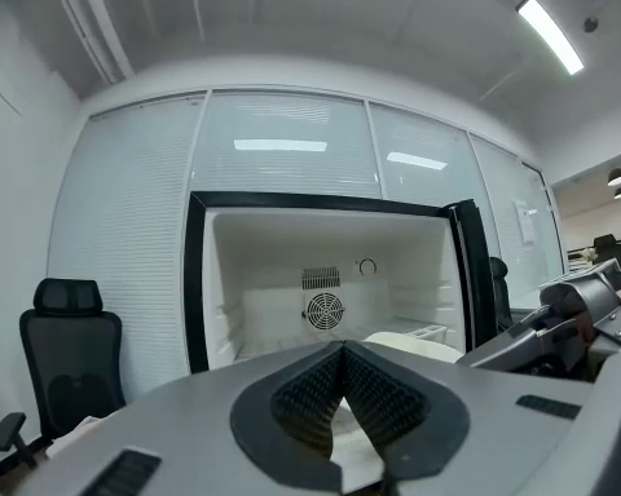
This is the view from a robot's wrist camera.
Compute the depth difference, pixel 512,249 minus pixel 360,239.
Something like 81.2 centimeters.
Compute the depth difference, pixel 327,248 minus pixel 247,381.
Something like 33.1 centimeters.
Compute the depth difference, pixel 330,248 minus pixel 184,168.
Something like -53.3 centimeters.
